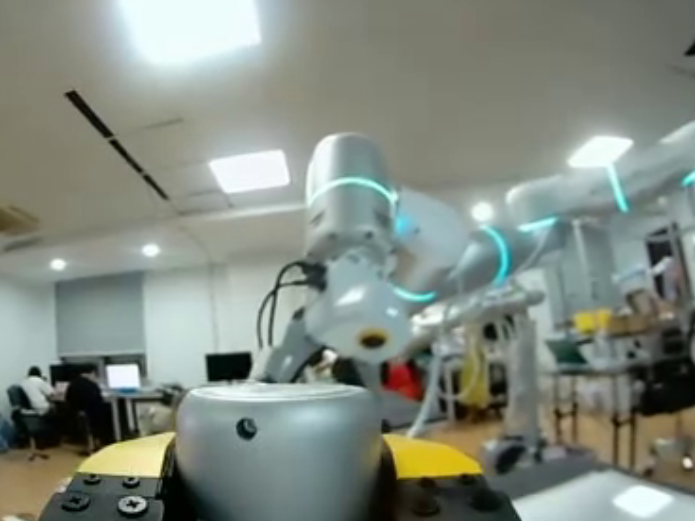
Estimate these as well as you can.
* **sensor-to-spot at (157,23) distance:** 147 centimetres.
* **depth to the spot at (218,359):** 443 centimetres.
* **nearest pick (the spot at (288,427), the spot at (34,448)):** The spot at (288,427).
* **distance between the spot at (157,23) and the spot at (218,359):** 381 centimetres.
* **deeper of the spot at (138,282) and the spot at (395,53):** The spot at (138,282).
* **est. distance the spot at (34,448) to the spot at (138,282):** 262 centimetres.
